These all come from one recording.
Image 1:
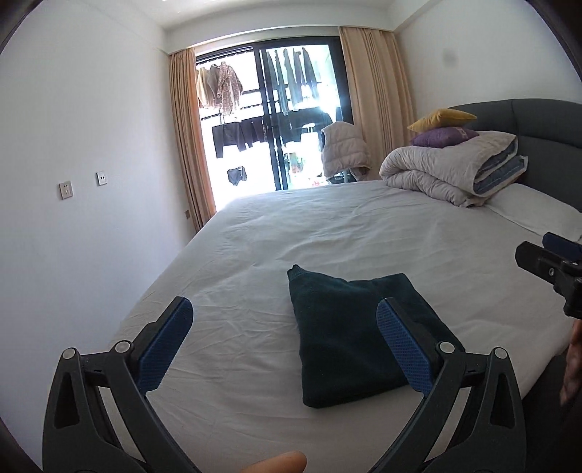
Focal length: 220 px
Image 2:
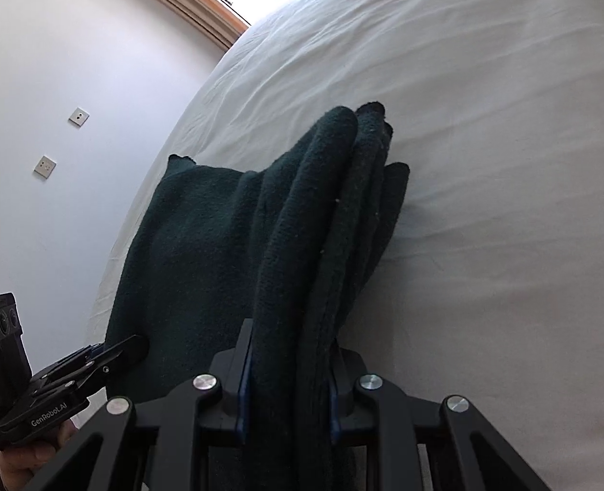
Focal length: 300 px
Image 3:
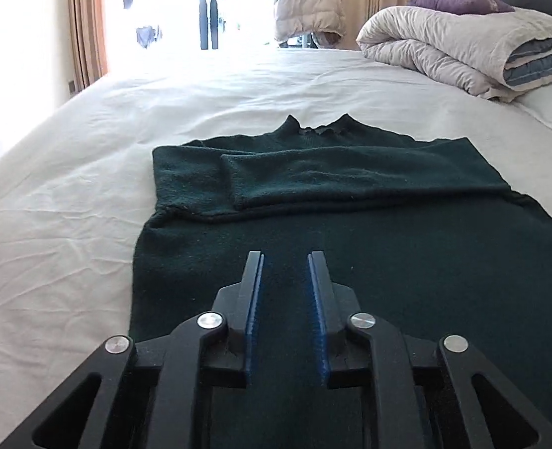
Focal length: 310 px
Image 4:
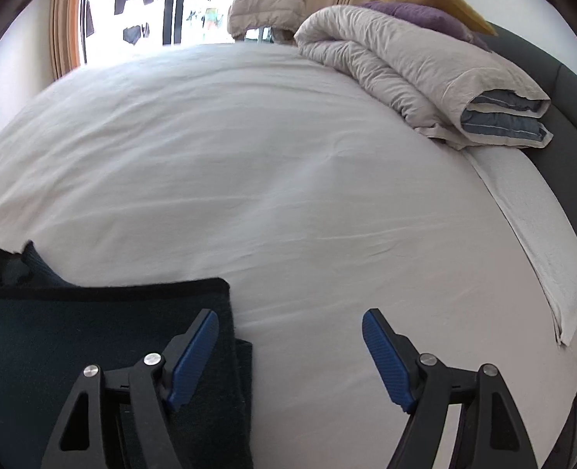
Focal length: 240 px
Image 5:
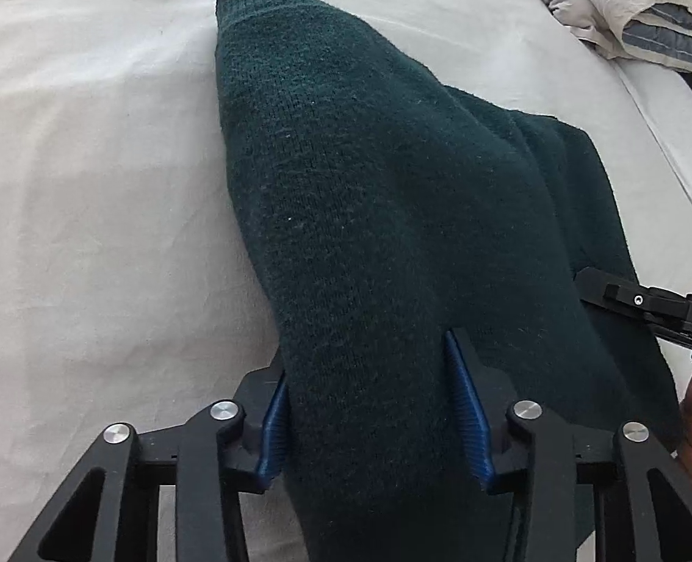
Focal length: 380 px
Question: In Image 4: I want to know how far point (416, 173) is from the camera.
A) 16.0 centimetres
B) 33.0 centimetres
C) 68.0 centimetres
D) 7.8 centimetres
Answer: B)

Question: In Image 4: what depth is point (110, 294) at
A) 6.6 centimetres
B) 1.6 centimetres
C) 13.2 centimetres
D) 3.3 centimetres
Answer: C)

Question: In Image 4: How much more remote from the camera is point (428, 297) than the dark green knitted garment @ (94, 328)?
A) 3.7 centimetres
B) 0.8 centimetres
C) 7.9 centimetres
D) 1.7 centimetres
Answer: C)

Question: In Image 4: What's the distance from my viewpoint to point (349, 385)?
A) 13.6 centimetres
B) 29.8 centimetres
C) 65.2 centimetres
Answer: A)

